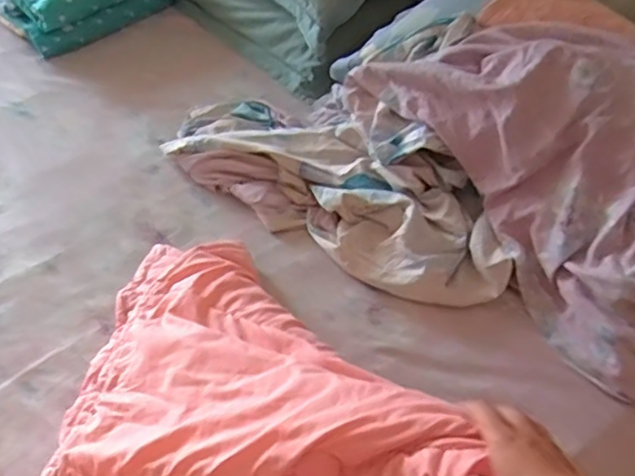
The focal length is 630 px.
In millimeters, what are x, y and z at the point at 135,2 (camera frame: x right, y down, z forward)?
(-428, -555, 1437)

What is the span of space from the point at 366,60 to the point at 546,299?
0.534 meters

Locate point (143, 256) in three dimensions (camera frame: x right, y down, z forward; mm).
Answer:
(-311, 34, 1099)

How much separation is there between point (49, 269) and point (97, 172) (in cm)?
22.9

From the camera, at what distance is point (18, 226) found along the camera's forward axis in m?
1.094

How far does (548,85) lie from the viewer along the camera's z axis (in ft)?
3.422

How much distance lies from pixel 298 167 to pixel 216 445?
0.630 metres

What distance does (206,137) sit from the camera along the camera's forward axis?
121.6 cm

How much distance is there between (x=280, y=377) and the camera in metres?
0.755

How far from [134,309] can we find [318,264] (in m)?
0.349

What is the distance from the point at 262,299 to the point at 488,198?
44.3cm

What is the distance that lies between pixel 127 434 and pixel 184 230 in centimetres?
46.1

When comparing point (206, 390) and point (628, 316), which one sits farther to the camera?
point (628, 316)

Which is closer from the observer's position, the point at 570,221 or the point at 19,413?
the point at 19,413

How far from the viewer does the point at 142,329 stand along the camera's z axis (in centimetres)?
87.5

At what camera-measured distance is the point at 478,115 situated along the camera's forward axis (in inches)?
43.17

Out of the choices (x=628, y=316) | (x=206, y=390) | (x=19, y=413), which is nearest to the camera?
(x=206, y=390)

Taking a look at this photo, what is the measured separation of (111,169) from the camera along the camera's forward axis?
1.185m

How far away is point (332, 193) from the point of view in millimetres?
1160

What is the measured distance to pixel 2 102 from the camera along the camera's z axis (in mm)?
1276

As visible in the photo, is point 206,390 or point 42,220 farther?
point 42,220

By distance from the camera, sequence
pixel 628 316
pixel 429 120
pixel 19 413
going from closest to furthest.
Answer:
pixel 19 413
pixel 628 316
pixel 429 120

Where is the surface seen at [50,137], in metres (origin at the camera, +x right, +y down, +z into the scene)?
(-0.543, -0.204, 1.223)
